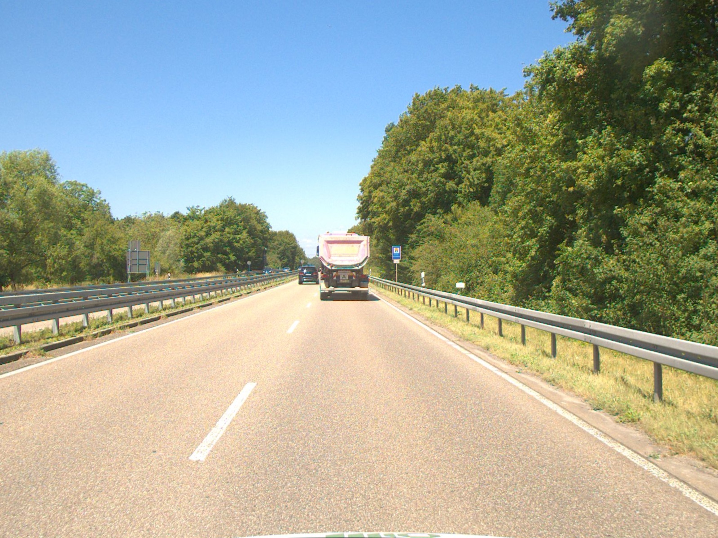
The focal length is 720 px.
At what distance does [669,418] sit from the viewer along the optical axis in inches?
274

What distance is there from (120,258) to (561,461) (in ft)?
235

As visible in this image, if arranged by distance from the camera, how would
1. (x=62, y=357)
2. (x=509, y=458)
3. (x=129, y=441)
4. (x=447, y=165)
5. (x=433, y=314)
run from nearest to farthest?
(x=509, y=458), (x=129, y=441), (x=62, y=357), (x=433, y=314), (x=447, y=165)

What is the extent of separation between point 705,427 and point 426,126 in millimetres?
49558

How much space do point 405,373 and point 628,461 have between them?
5047 mm

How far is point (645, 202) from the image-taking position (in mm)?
15122

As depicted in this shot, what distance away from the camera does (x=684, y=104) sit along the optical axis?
1435 centimetres

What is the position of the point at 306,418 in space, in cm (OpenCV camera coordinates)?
(-54, 146, 742)

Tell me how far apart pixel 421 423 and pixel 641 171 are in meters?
9.71

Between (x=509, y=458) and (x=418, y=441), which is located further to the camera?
(x=418, y=441)

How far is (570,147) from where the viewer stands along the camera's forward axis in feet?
61.1

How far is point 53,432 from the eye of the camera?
666 cm

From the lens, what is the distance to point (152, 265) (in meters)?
76.3

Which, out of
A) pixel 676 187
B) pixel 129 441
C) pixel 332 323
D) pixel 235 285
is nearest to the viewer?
pixel 129 441

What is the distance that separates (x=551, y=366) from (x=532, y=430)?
4164 millimetres

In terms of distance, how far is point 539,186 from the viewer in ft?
74.6

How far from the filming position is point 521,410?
7.89m

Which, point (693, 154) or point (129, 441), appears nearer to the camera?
point (129, 441)

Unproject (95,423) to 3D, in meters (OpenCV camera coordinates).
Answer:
(-2.61, 1.46, 7.14)

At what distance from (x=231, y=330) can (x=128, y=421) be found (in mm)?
11206

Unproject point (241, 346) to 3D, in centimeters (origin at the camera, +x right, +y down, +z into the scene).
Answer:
(-235, 147, 1447)

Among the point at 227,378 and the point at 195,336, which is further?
the point at 195,336

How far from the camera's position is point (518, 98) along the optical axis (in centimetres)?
2332
